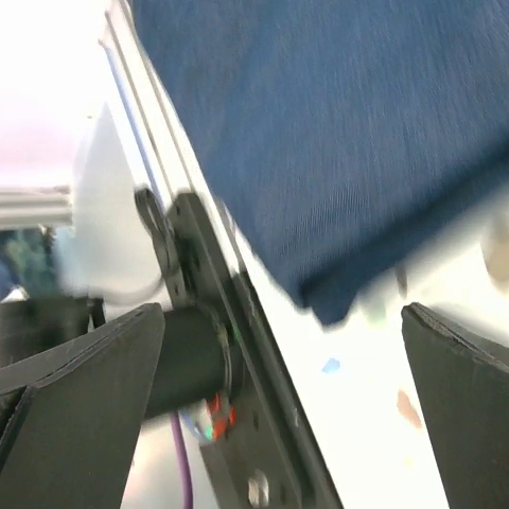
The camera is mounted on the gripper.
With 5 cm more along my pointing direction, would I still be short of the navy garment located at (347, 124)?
No

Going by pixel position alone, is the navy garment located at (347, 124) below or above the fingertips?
Above

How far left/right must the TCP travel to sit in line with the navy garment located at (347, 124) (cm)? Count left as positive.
-2.0

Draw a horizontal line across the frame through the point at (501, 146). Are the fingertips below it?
Yes

